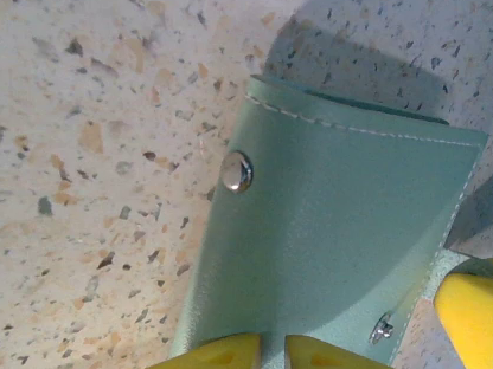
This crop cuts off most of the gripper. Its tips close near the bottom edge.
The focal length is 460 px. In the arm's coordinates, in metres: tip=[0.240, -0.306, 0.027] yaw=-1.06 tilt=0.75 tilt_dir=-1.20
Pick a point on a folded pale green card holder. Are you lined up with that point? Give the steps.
Folded pale green card holder: at (341, 221)
Where the gripper would land if it went straight down: (270, 358)
Offset right in the image: about 0.018 m
Offset up in the image: about 0.026 m
Image right, in the arm's axes = (cos(yaw), sin(yaw)) = (cos(-1.06), sin(-1.06)) = (0.489, -0.872)
Image up, in the arm's axes = (-sin(yaw), cos(yaw)) = (0.872, 0.489)
Move = offset right * image right + offset up * image up = 0.018 * (0.489, -0.872) + 0.026 * (0.872, 0.489) = (0.031, -0.003) m
Goal = tip + move = (0.240, -0.306) + (0.031, -0.003) = (0.271, -0.309) m
Length of the move = sqrt(0.031^2 + (-0.003)^2) = 0.031 m
Lined up (within 0.02 m)? 0.031 >= 0.02, so no
